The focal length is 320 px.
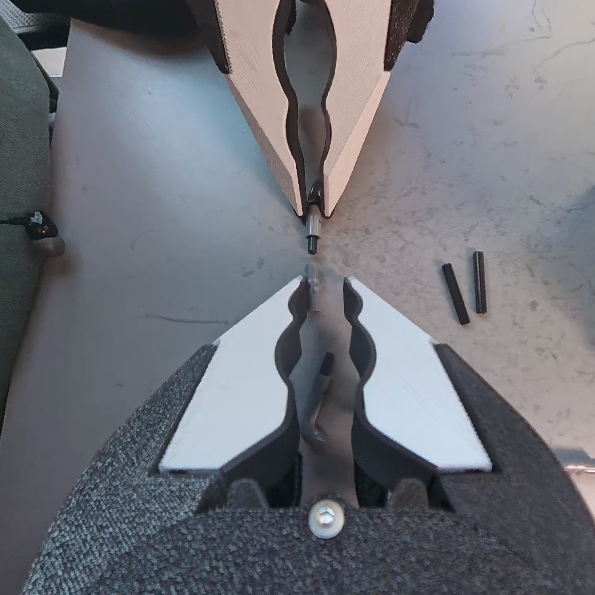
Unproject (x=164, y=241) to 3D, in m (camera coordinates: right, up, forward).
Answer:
(-0.068, 0.029, 0.179)

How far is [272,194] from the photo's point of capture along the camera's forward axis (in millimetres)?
177

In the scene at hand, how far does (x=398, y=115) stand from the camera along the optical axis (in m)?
0.178

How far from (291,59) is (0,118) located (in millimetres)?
148

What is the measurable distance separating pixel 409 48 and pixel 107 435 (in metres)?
0.262

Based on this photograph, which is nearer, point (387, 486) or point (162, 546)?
point (162, 546)

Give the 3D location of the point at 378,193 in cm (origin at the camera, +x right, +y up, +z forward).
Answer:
(4.5, 5.5, 16.9)

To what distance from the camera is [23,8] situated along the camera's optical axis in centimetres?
23.5

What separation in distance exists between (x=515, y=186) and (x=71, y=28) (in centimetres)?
27.5

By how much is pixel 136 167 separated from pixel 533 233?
0.216 metres

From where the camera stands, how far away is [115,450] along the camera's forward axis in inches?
2.70

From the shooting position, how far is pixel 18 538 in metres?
0.154

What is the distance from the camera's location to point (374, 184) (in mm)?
171

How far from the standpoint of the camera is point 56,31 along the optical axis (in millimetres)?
284

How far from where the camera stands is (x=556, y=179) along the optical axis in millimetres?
158

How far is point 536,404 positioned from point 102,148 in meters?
0.263

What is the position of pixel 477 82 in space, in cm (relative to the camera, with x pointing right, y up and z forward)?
(10.3, 12.1, 17.6)

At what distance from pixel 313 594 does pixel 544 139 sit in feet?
0.722

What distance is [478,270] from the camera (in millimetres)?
149
